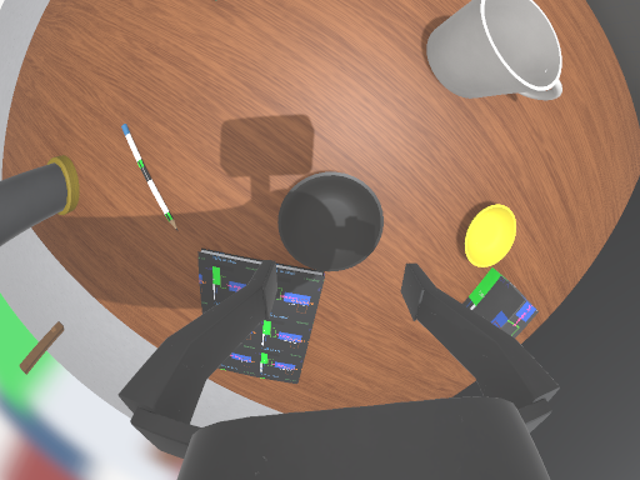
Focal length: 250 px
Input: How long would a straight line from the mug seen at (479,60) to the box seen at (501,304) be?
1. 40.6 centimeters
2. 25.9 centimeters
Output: 2. 25.9 centimeters
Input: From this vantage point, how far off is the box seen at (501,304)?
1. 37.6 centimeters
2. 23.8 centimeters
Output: 2. 23.8 centimeters
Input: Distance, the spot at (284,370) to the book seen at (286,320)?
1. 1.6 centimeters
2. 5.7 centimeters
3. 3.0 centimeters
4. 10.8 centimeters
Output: 4. 10.8 centimeters
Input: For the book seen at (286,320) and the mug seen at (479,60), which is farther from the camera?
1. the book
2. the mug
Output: 1. the book
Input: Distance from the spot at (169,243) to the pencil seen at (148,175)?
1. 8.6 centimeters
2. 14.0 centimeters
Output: 1. 8.6 centimeters
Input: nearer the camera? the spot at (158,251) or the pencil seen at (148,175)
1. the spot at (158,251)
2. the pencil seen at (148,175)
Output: 2. the pencil seen at (148,175)
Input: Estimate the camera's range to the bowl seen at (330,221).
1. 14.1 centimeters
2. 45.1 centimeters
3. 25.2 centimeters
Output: 3. 25.2 centimeters
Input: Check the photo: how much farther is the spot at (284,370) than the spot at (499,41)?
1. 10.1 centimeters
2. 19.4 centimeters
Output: 2. 19.4 centimeters
